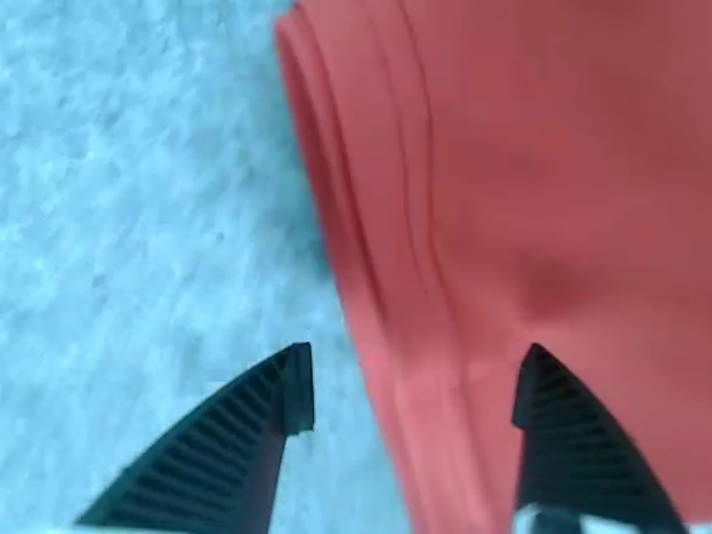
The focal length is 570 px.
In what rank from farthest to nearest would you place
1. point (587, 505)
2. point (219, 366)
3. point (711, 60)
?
1. point (219, 366)
2. point (711, 60)
3. point (587, 505)

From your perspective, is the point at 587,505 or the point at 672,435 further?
the point at 672,435

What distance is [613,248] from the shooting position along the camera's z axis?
5.40 inches

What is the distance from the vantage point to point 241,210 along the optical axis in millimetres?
143

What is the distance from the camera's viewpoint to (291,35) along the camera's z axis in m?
0.128

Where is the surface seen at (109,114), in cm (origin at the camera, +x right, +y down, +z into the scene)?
(-6.1, -3.8, 13.9)

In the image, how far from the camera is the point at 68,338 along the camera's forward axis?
155 millimetres

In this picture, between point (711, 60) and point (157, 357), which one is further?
point (157, 357)

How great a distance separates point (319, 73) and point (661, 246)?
3.57 inches

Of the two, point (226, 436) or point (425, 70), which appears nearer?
point (226, 436)

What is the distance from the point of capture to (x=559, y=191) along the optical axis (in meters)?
0.136

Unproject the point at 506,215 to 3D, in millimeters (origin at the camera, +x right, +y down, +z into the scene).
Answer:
(35, -12, 133)

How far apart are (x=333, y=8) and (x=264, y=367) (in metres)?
0.081

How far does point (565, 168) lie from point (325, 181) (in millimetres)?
57

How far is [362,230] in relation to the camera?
139 millimetres

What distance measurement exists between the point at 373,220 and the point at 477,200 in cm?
2.5

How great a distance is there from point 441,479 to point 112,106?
0.125 metres

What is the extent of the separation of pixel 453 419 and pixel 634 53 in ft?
0.310

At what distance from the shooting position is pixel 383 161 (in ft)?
0.442

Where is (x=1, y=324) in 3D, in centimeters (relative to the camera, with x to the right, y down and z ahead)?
(-9.8, 1.6, 15.5)

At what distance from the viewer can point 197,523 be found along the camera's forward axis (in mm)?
82

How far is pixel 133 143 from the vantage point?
5.54 inches

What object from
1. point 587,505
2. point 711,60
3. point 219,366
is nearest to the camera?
point 587,505
